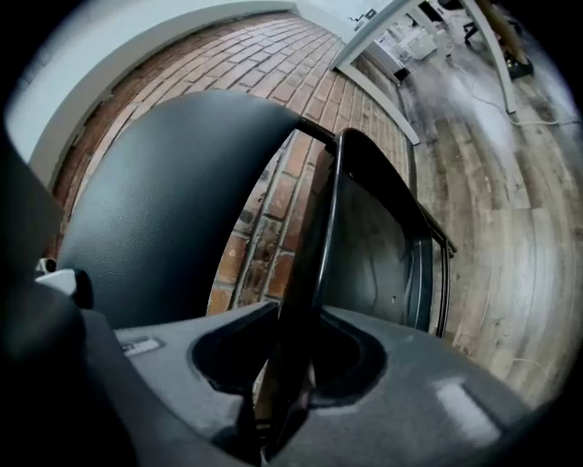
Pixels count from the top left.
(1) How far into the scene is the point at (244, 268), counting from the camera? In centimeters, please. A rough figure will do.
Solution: 29
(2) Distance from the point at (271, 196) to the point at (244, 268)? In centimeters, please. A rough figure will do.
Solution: 18
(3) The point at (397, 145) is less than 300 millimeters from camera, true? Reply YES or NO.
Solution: NO
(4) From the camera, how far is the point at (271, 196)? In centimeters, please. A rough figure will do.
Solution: 32
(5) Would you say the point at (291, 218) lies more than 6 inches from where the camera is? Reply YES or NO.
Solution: YES
